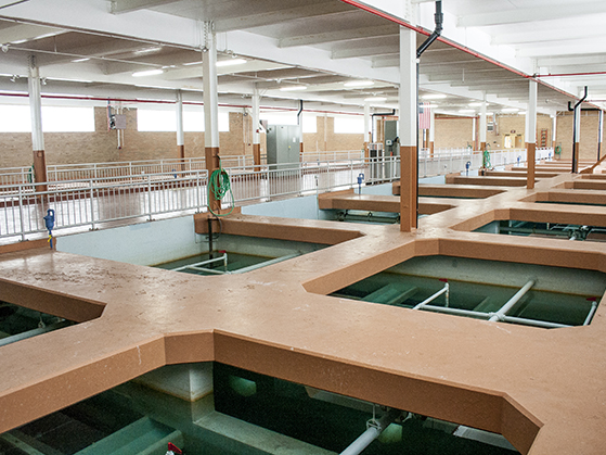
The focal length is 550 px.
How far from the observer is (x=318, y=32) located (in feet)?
39.3

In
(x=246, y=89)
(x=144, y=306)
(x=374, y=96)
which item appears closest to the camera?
(x=144, y=306)

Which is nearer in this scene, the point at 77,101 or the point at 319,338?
the point at 319,338

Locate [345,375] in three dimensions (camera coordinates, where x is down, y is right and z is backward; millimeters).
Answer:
(1135, 326, -4233)

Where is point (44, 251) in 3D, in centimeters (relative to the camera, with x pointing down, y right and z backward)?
(38, -409, -882)

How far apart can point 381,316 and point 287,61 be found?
30.9ft

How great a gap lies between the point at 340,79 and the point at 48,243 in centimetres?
1420

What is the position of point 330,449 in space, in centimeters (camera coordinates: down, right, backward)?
(230, 28, -571)

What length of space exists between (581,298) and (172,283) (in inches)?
252

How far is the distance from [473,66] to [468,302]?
380 inches

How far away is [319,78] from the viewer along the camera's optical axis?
809 inches

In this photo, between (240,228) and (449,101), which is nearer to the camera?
(240,228)

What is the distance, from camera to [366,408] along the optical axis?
19.6 ft

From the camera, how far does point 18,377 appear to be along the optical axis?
405cm

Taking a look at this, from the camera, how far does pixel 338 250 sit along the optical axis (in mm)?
8538

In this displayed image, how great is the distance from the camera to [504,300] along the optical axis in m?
9.61

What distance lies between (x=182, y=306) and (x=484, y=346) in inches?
119

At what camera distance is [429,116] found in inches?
1197

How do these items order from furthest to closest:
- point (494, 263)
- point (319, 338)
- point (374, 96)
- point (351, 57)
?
point (374, 96) → point (351, 57) → point (494, 263) → point (319, 338)

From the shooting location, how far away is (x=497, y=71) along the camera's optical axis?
17.8 meters

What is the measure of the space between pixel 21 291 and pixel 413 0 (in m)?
7.49

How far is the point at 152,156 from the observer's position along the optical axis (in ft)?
90.3

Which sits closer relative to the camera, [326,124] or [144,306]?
[144,306]
